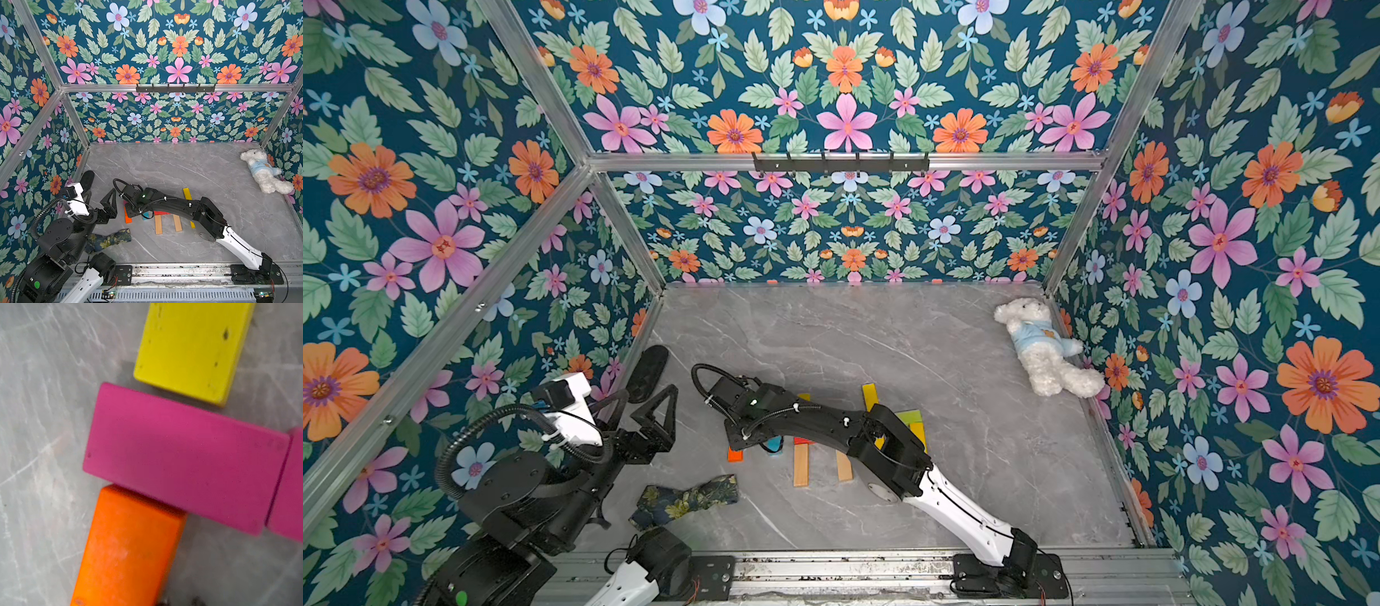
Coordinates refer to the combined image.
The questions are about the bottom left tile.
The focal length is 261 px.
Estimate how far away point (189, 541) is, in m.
0.094
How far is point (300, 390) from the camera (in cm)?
8.2
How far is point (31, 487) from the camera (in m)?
0.108
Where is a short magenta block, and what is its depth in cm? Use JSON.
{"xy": [183, 460], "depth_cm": 7.7}
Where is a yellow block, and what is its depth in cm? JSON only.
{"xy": [201, 318], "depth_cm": 7.4}
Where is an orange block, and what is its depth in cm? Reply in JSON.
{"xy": [119, 595], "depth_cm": 8.7}
